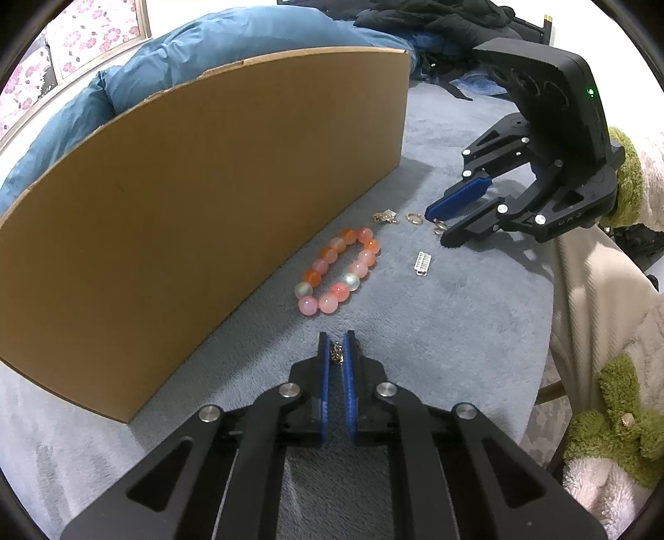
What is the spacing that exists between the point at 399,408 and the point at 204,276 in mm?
93

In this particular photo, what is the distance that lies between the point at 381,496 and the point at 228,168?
5.85 inches

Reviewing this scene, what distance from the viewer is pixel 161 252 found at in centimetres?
8.0

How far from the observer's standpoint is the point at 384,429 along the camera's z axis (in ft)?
0.212

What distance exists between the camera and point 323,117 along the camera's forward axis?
0.363 feet

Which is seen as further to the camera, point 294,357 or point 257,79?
point 294,357

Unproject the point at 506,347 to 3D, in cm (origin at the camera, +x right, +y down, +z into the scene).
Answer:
(9.6, 3.6, 11.5)

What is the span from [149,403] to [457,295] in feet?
0.602

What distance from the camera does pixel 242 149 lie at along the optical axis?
0.282 feet

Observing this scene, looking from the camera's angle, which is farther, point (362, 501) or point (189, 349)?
point (189, 349)

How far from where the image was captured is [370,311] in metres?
0.133

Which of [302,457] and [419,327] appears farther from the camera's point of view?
[419,327]

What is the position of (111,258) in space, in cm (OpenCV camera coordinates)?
(-7.4, -0.7, 6.2)

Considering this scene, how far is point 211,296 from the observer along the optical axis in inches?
4.50

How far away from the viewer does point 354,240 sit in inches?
6.25

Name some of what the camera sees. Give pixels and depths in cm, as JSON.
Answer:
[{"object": "grey worktop", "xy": [457, 332], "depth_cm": 12.3}, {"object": "small gold charm", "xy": [336, 352], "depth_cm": 11.7}]

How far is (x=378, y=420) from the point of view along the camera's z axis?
0.067 metres

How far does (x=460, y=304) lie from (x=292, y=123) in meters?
0.128
